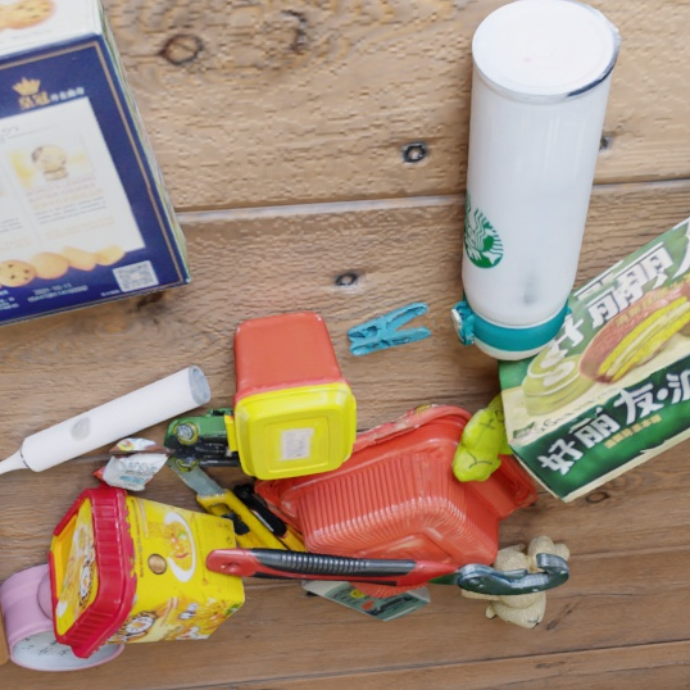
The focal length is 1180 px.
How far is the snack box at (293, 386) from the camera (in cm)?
75.0
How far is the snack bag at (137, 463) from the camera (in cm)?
82.7
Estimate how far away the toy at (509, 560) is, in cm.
105.0
